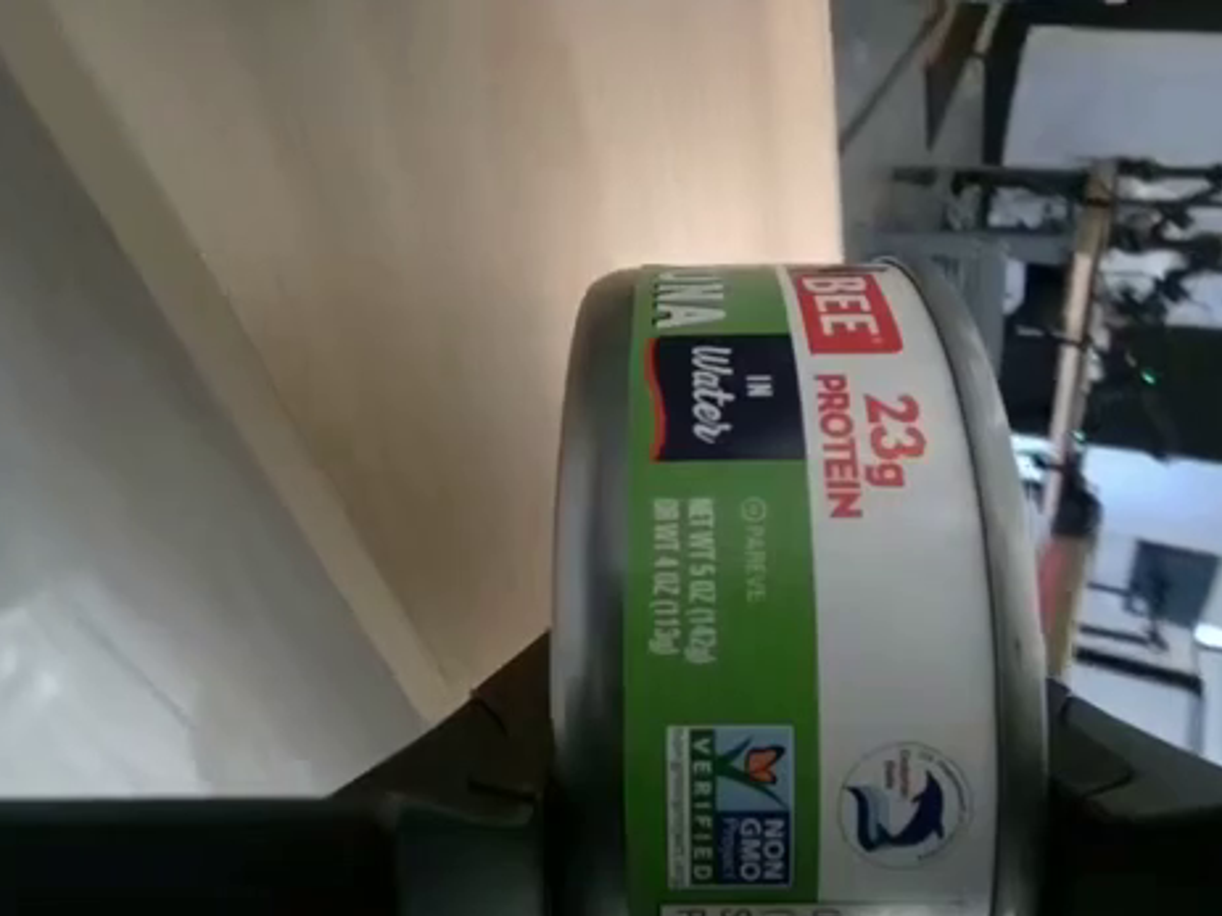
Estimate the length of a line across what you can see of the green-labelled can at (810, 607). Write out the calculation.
Actual size ≈ 3.5 cm
Edges: (555, 607), (1033, 607)
Size in the image = 1033 - 555 = 478 px
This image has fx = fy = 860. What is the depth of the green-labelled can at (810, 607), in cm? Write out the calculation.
Depth = focal length × actual size / size in the image = 860 × 3.5 / 478 = 6.3 cm
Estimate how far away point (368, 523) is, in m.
0.11
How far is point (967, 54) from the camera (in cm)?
337.0
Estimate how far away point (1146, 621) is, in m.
3.49
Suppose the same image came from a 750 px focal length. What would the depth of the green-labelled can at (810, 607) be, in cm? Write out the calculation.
Depth = focal length × actual size / size in the image = 750 × 3.5 / 478 = 5.5 cm
